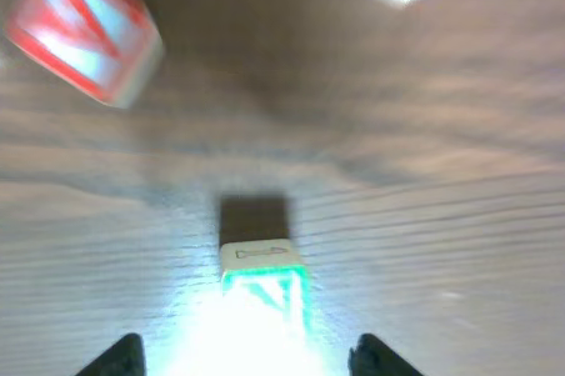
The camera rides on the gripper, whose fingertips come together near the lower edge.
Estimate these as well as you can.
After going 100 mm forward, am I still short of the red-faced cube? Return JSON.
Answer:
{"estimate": false}
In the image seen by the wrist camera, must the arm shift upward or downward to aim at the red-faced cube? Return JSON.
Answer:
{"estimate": "up"}
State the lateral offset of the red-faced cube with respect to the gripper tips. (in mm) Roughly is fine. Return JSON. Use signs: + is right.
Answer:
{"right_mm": -48}
